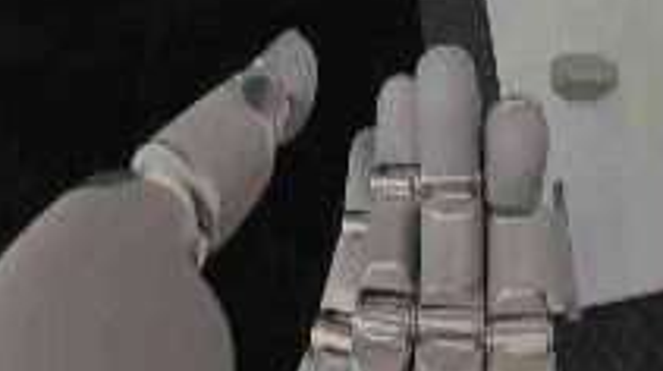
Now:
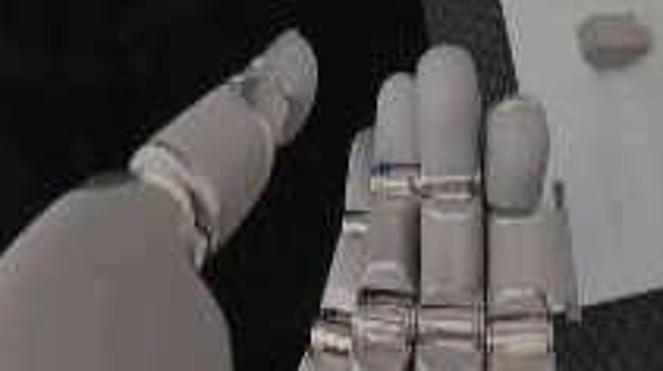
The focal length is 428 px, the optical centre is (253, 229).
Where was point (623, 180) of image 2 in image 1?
[590, 202]
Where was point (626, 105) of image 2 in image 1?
[596, 134]
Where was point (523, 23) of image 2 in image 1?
[508, 48]
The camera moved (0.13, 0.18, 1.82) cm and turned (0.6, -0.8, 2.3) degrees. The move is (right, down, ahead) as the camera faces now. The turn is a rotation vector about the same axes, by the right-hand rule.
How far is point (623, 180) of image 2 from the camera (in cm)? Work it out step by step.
In image 1: (590, 202)
Lens distortion: too large to triangulate
Depth by eye ≈ 13.0 cm
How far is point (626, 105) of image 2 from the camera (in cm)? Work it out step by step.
In image 1: (596, 134)
Lens distortion: too large to triangulate
Depth by eye ≈ 12.5 cm
